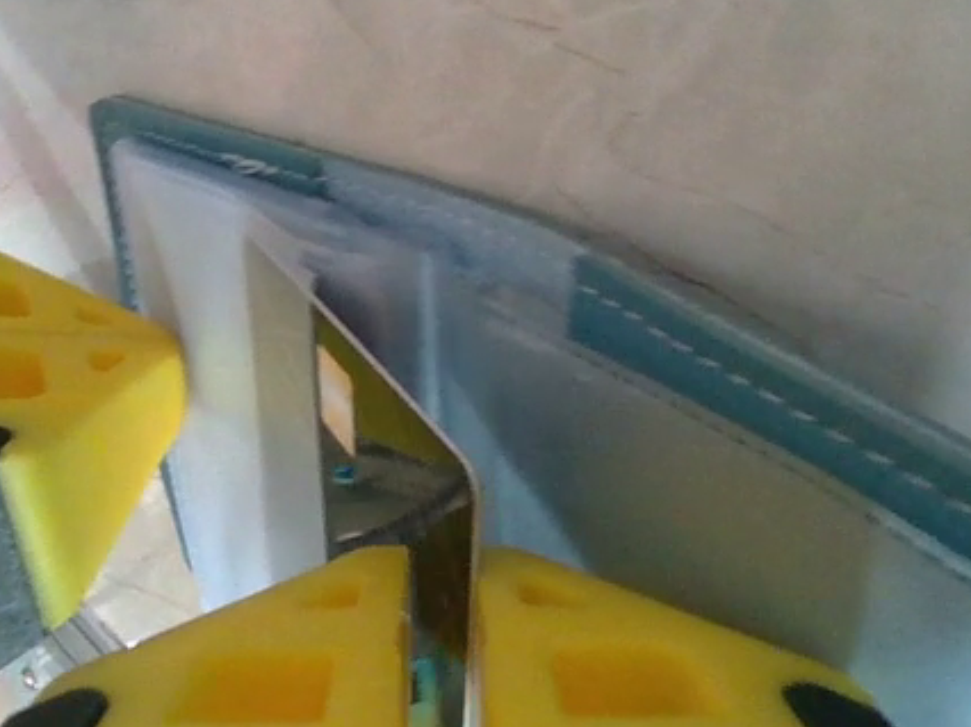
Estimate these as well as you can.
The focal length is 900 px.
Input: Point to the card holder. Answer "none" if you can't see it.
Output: x=801, y=368
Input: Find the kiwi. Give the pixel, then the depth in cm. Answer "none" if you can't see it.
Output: none
